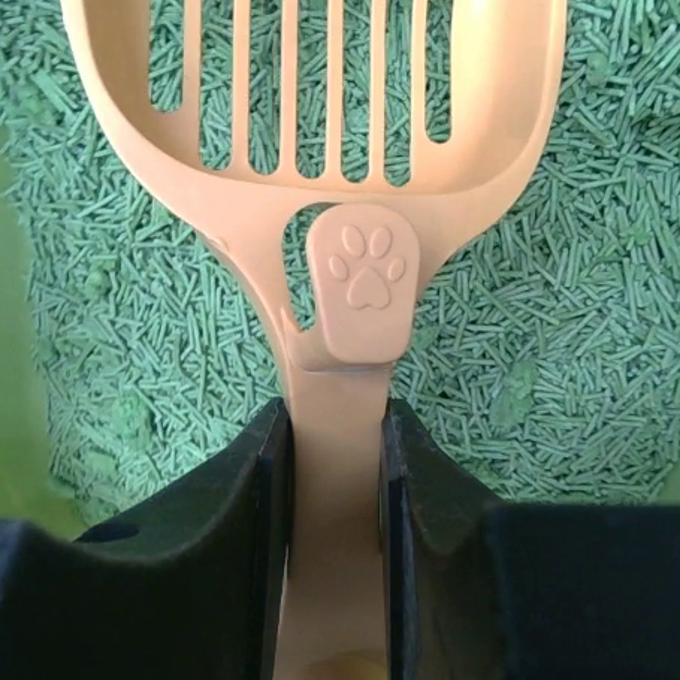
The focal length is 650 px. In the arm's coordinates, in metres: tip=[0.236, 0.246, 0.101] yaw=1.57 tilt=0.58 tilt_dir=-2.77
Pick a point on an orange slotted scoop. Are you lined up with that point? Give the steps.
Orange slotted scoop: at (381, 241)
Spot straight below the gripper: (337, 415)
Offset right in the picture ≈ 0.014 m
Offset up in the picture ≈ 0.045 m
Picture right, in the arm's axes = (cos(yaw), sin(yaw)) = (cos(1.57), sin(1.57)) = (0.001, 1.000)
Picture up, in the arm's axes = (-sin(yaw), cos(yaw)) = (-1.000, 0.001)
Move = offset right × picture right + offset up × picture up = 0.014 × (0.001, 1.000) + 0.045 × (-1.000, 0.001) = (-0.045, 0.014) m
Target = tip + move = (0.236, 0.246) + (-0.045, 0.014) = (0.191, 0.260) m
Length of the move = √((-0.045)² + 0.014²) = 0.047 m
Lined up (within 0.02 m)? 0.047 ≥ 0.02, so no
